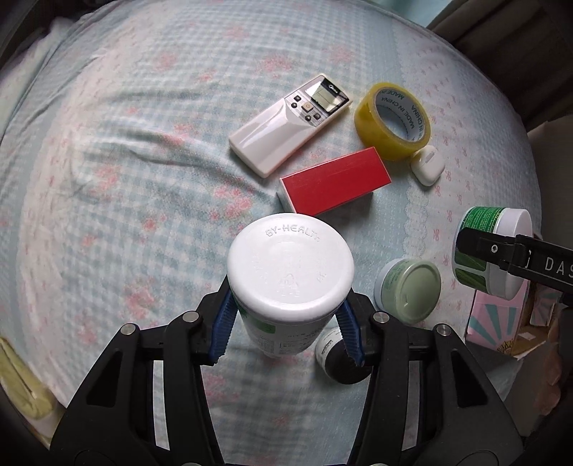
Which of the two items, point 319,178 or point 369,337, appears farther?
point 319,178

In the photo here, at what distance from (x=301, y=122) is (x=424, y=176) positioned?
16.8 cm

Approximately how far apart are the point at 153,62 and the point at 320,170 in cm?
30.5

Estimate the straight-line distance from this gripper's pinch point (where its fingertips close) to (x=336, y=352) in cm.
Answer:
10.4

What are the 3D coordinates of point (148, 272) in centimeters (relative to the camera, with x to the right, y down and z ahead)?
(-14.4, 5.5, 19.2)

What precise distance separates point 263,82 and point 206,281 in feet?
0.789

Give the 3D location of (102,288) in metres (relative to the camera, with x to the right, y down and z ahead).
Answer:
(-0.212, 0.079, 0.179)

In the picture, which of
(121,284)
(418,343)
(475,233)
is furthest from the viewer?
(121,284)

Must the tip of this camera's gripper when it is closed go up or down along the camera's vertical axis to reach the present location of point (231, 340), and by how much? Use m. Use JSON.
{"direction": "down", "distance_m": 0.086}

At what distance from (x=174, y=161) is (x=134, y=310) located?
168 mm

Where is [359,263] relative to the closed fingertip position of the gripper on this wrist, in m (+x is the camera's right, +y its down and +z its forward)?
(0.077, 0.011, 0.093)

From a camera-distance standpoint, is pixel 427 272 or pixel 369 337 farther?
pixel 427 272

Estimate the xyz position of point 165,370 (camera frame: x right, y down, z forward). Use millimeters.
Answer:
(-36, 44, 47)

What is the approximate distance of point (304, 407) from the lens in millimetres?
186

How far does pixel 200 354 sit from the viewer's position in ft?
0.195

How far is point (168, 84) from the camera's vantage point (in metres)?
0.222

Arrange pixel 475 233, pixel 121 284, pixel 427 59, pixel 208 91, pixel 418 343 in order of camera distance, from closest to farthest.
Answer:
1. pixel 418 343
2. pixel 475 233
3. pixel 121 284
4. pixel 208 91
5. pixel 427 59

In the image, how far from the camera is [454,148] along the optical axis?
26.6 cm

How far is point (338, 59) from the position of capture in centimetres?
26.0

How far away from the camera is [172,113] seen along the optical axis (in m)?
0.219

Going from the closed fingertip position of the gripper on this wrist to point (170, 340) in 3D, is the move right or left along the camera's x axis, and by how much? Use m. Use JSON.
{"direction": "left", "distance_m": 0.039}

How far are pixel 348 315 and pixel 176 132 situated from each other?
0.245 m

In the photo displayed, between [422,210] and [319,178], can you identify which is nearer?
[319,178]

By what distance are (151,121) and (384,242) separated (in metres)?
0.312

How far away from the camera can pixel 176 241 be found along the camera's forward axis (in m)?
0.203

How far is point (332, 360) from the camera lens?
0.168 metres

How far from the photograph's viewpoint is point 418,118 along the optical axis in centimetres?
22.9
